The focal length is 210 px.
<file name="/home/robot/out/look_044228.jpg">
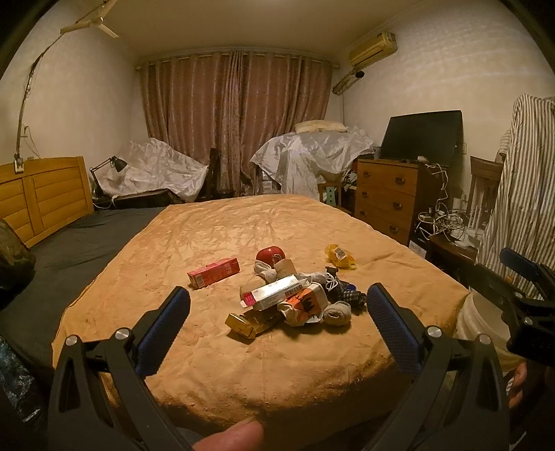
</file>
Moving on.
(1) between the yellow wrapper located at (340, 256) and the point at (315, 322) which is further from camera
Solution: the yellow wrapper located at (340, 256)
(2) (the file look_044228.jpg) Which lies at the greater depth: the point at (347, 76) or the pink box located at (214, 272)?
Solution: the point at (347, 76)
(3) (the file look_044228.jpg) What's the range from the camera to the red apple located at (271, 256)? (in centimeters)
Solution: 54.0 centimetres
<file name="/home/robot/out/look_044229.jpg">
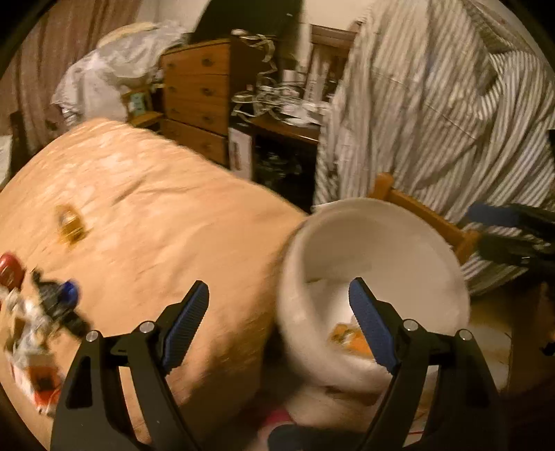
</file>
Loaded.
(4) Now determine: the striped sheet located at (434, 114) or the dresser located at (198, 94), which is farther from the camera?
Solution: the dresser
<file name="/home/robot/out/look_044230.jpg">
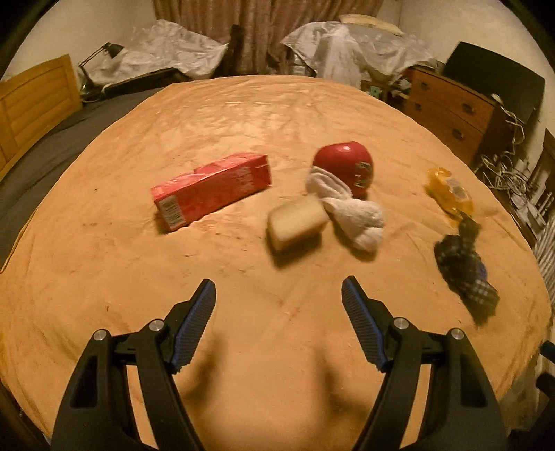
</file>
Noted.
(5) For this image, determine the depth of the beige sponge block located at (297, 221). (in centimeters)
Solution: 18.1 centimetres
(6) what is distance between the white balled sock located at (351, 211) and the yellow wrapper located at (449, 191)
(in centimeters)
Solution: 19.9 centimetres
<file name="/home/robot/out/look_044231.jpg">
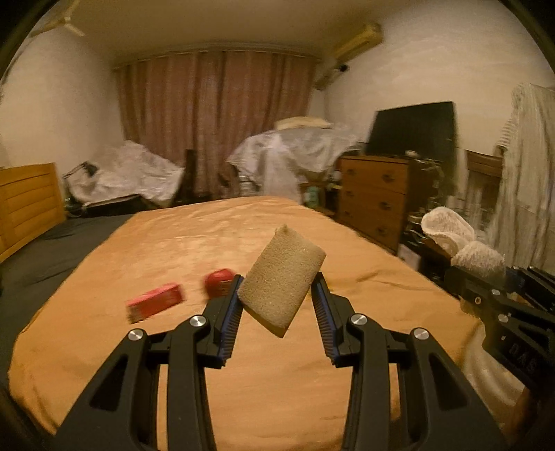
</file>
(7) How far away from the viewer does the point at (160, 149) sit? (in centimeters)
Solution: 224.3 centimetres
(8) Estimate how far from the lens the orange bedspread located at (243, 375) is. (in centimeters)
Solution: 26.0 centimetres
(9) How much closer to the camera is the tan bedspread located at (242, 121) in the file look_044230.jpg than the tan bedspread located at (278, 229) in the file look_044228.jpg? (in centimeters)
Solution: 49.0 centimetres
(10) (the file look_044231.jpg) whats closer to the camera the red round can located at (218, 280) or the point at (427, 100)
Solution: the red round can located at (218, 280)
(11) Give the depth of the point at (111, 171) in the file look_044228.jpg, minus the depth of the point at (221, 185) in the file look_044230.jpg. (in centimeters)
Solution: 135.9 centimetres
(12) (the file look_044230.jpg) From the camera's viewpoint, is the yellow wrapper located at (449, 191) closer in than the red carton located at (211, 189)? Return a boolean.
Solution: false
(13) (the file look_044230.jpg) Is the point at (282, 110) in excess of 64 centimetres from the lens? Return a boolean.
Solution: false
